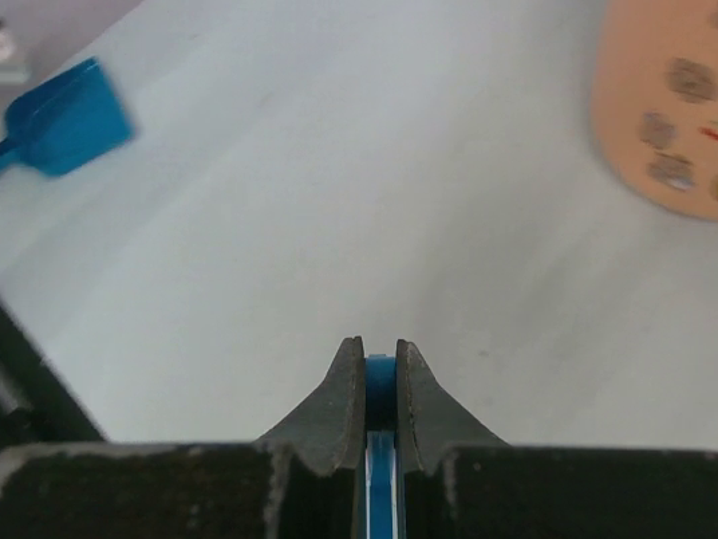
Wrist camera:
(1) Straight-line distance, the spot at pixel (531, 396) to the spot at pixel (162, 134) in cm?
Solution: 43.2 centimeters
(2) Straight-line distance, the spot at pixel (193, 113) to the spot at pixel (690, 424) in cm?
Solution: 51.9 centimeters
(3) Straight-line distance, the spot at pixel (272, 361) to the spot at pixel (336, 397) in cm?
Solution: 32.9 centimeters
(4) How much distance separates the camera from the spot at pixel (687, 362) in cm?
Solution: 35.4 centimeters
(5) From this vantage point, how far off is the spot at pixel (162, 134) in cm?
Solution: 54.5 centimeters
